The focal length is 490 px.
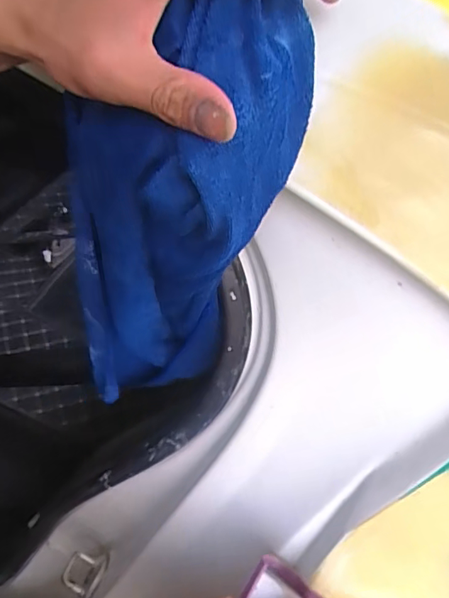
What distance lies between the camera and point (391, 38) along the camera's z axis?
0.787 feet

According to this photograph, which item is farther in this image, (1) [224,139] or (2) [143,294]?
(2) [143,294]

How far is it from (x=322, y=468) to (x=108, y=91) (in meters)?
0.26

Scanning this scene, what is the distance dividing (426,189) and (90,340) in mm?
265

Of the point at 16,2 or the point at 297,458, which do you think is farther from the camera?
the point at 297,458

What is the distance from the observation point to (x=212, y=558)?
365mm

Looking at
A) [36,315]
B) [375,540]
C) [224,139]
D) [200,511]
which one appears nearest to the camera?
[224,139]

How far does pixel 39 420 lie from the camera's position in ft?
2.71

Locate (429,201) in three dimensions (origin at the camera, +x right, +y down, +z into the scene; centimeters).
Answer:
(11.0, -5.3, 26.9)

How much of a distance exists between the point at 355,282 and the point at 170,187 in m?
0.13

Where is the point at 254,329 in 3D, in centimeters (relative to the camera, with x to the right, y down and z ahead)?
(2.1, 2.1, 34.4)

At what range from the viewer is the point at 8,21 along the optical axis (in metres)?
0.22

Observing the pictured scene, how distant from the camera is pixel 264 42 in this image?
0.741 ft

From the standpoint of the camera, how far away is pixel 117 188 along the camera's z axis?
0.827 feet

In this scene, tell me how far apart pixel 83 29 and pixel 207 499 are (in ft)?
1.05

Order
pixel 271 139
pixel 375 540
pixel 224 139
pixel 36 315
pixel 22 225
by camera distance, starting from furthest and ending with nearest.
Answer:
1. pixel 22 225
2. pixel 36 315
3. pixel 375 540
4. pixel 271 139
5. pixel 224 139

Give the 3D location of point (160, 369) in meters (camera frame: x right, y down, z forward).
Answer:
(-0.055, 0.060, 0.413)

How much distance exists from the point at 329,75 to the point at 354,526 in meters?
0.25

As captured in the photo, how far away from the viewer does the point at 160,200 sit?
226 millimetres

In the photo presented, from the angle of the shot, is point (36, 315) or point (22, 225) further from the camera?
point (22, 225)

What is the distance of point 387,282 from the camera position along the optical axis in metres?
0.28

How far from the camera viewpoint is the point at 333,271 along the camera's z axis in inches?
11.34

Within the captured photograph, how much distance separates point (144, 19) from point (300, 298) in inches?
6.83
